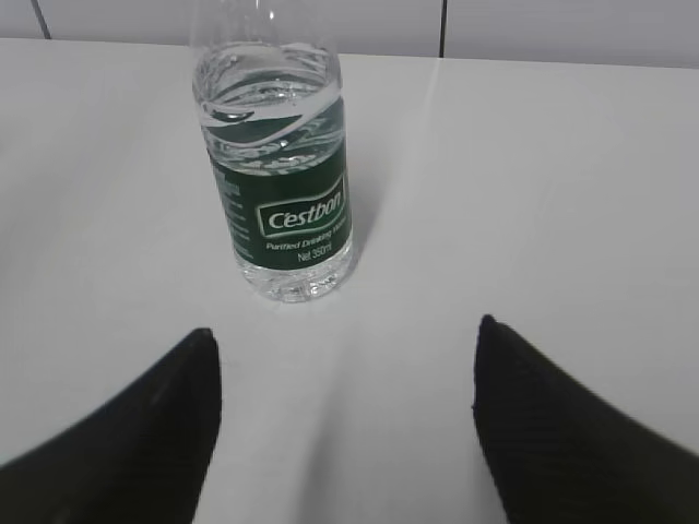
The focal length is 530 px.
dist the green label near [296, 218] to the surface at [428, 271]?
(a) 86 mm (b) 45 mm
Answer: a
Who's closer to the camera, the surface at [191, 141] or the green label near [296, 218]?
(a) the green label near [296, 218] (b) the surface at [191, 141]
Answer: a
quick q: the surface at [428, 271] under 500 mm from the cam?
(a) No (b) Yes
Answer: b
Depth of the surface at [314, 127] from the viewer?
(a) 134 mm (b) 333 mm (c) 85 mm (d) 211 mm
Answer: d
Depth estimate for the surface at [273, 344], please.
(a) 251 mm (b) 523 mm (c) 1093 mm
Answer: a
In this picture, how far from the camera is the surface at [589, 117]?
(a) 384 mm (b) 176 mm
Answer: a
Check which of the surface at [383, 126] and the surface at [394, 187] is farther from the camera.
(a) the surface at [394, 187] (b) the surface at [383, 126]
Answer: b
